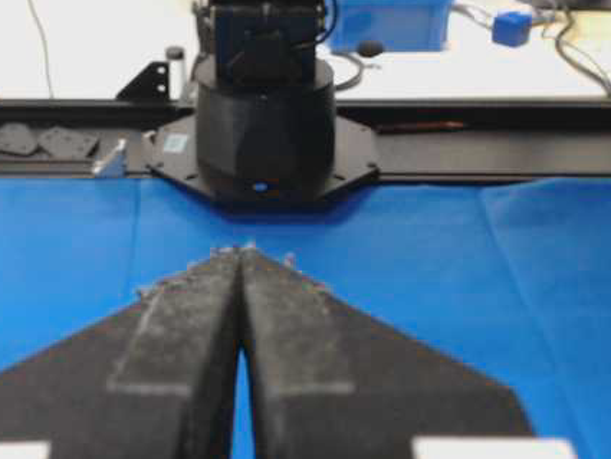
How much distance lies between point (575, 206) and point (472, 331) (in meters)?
0.22

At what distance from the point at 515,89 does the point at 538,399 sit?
57.7cm

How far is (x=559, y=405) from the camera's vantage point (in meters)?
0.59

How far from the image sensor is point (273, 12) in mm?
684

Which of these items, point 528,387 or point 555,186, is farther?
point 555,186

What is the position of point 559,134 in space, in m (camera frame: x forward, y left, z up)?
(0.949, -0.253, 0.095)

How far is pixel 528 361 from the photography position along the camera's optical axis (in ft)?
2.05

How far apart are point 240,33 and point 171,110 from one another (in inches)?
9.27

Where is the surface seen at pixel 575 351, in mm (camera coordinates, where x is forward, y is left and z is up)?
(638, -181, -82)

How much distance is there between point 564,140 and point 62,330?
21.43 inches

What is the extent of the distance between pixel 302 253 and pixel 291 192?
63 mm

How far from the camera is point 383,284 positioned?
695mm

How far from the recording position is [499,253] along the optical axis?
741mm

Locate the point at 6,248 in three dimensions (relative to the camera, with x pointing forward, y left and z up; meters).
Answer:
(0.706, 0.230, -0.014)

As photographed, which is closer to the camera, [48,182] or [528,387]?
[528,387]

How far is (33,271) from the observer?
2.240 ft

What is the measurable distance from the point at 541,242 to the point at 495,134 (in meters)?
0.21

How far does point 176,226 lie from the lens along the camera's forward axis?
748 millimetres

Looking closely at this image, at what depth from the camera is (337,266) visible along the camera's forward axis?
2.332 feet

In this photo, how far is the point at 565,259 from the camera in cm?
73.8
